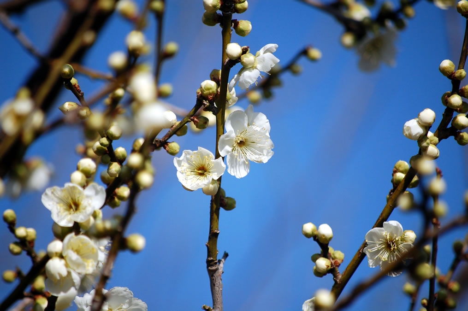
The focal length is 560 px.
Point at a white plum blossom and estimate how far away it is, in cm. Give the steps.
Position in the image: (245, 141)
Edges: (237, 178), (252, 106)
Size in the image = sqrt((252 - 237)^2 + (178 - 106)^2) = 74 px
Actual size ≈ 2.6 cm
Distance = focal length * actual size / size in the image = 560 * 2.6 / 74 = 19.7 cm
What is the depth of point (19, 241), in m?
0.18
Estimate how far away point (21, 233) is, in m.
0.18
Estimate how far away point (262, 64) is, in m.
0.20
